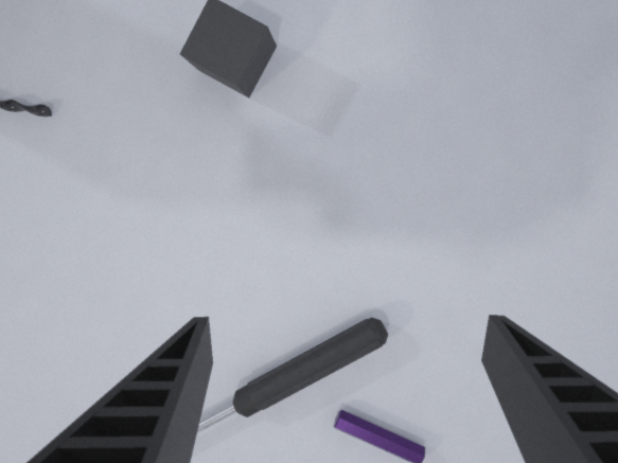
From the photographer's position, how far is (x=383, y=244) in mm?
229

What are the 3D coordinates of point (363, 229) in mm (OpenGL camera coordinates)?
(25, 1, -229)

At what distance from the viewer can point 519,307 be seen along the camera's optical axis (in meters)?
0.226

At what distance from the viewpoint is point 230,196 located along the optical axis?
233 mm

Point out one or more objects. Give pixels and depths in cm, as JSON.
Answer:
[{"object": "screwdriver", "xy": [303, 370], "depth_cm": 22.1}, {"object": "cube", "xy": [229, 47], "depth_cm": 20.1}]

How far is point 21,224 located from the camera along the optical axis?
0.241 meters

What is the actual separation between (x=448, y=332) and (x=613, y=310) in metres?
0.074

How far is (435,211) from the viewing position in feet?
0.741

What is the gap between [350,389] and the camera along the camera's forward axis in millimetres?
235

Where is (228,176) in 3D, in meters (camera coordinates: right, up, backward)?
(-0.037, 0.026, -0.232)

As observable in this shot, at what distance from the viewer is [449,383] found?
0.231 metres

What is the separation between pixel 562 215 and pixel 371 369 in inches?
4.37

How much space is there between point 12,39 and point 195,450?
0.213m

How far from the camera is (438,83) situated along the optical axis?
0.222 m
